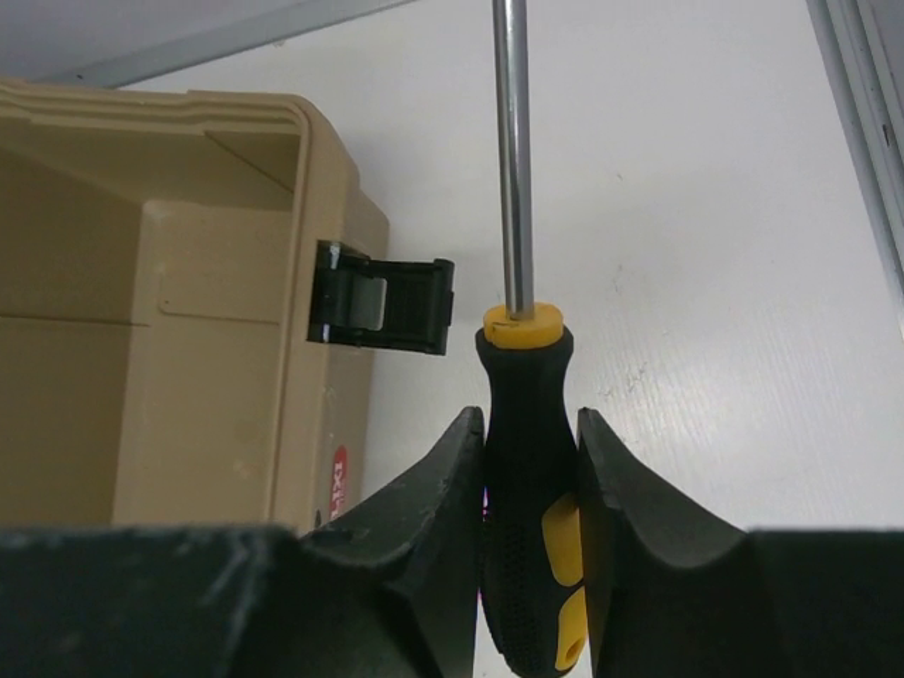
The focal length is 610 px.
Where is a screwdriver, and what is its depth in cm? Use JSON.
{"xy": [531, 561], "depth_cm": 13.2}
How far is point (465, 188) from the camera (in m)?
0.468
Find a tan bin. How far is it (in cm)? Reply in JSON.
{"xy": [149, 406], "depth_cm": 47.0}
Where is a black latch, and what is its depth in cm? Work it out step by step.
Position in the image: (382, 302)
Edge pixels: (312, 291), (452, 305)
Size in the image = √((452 - 312)² + (305 - 291)²) = 141 px
Actual size ≈ 7.0 cm
Depth = focal length × actual size / size in the image = 610 × 7.0 / 141 = 30.3 cm
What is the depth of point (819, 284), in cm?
45.1
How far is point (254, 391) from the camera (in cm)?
46.9
